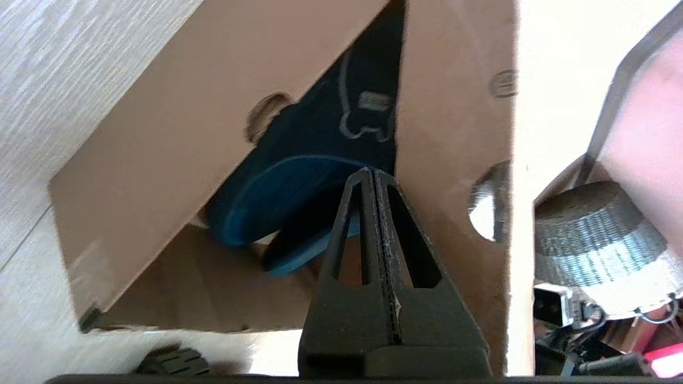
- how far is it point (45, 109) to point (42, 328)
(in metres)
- The distance separating point (45, 109) and point (42, 328) is roughly 0.208 m.
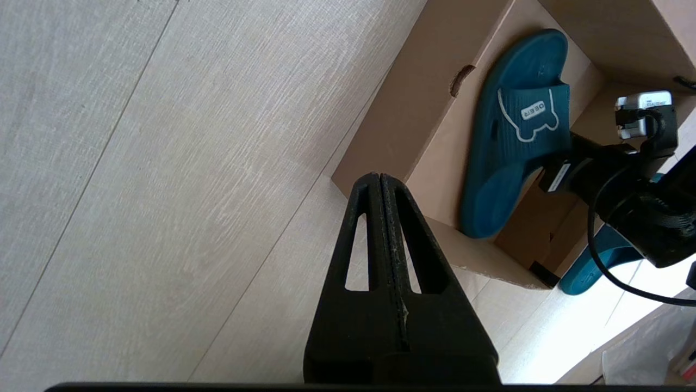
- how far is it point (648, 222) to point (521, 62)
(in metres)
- The distance separating point (648, 222) and point (521, 62) is roughly 0.217 m.
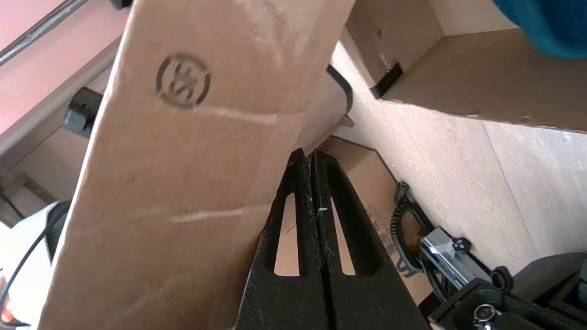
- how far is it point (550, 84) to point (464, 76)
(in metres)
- The distance separating point (550, 84) and point (464, 76) is roughly 0.082 m.
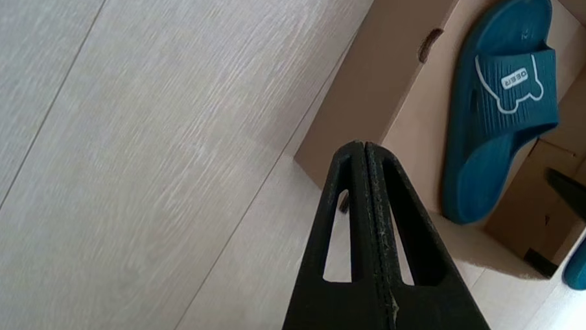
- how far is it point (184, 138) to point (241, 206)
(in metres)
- The distance separating point (184, 138) and point (241, 206) is roughly 0.089 m.
